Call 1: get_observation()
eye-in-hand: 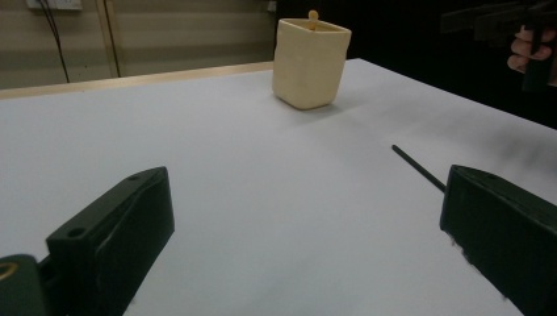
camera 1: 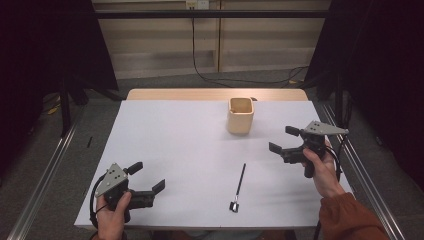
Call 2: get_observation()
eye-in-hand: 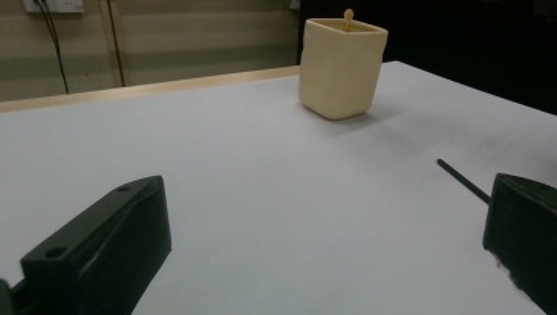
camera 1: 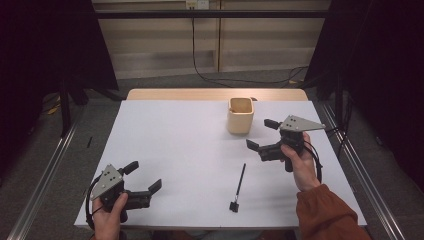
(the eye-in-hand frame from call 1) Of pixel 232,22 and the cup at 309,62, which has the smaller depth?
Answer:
That would be the cup at 309,62.
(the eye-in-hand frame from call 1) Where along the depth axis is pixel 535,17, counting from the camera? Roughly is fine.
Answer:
It's 12 in away.
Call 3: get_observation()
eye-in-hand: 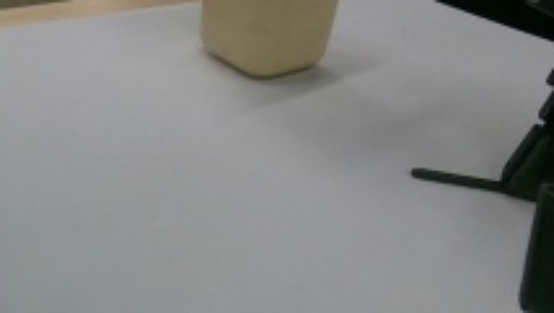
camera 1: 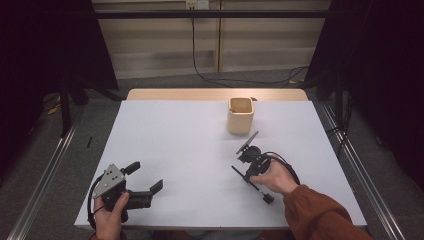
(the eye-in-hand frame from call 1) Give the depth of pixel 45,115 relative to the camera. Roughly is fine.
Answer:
Its depth is about 13 in.
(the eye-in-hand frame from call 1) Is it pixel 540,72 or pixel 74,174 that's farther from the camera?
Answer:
Pixel 540,72 is the farther one.
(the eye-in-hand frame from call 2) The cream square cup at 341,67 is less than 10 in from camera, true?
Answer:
No.
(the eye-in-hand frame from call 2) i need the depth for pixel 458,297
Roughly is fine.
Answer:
Roughly 8 in.
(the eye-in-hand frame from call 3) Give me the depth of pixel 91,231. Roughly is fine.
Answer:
It's 10 in away.
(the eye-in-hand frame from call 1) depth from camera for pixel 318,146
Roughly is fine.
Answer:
That's 13 in.
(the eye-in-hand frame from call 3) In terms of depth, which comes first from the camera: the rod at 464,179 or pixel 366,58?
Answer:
The rod at 464,179 is closest.
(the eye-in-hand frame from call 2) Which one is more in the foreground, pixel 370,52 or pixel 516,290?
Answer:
I'd say pixel 516,290.
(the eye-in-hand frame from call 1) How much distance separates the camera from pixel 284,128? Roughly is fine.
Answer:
About 14 in from the camera.
